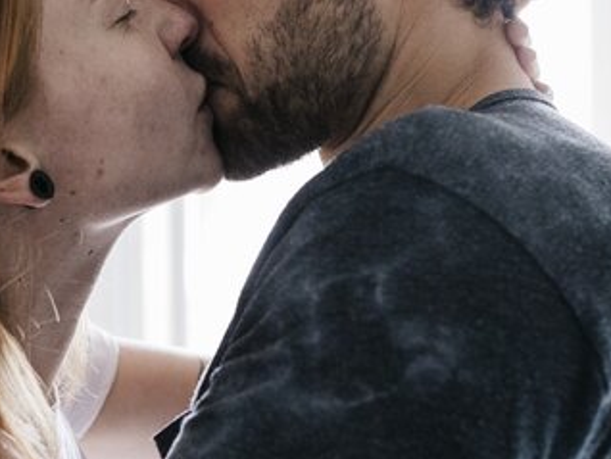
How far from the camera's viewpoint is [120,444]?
1.39 metres

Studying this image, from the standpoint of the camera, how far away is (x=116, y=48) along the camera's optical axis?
1014 millimetres

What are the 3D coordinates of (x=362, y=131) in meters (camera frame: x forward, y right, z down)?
(1.10, 0.05, -0.08)

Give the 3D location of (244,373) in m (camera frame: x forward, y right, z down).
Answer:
(0.74, -0.03, 0.08)

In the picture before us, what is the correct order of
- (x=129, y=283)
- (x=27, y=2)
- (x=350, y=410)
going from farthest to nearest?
(x=129, y=283), (x=27, y=2), (x=350, y=410)

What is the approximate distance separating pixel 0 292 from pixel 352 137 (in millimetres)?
319

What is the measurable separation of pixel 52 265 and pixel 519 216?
464 millimetres

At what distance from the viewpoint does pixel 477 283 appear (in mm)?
723

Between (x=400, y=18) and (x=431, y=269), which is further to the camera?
(x=400, y=18)

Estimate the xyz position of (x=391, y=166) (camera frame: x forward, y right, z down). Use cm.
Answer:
(76, 5, -4)

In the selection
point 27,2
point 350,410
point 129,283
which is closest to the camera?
point 350,410

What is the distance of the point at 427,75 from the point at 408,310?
387 millimetres

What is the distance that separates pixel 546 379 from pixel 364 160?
161 millimetres

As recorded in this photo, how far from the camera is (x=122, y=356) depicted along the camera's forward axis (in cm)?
139

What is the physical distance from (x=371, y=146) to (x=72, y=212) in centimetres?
36

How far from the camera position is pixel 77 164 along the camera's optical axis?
1021 millimetres

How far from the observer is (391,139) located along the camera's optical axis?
0.77 meters

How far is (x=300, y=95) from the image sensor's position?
3.52 ft

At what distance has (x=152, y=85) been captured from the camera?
1.04 m

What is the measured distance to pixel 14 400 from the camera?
37.3 inches

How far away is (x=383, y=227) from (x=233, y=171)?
418 mm

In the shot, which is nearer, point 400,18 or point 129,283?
point 400,18
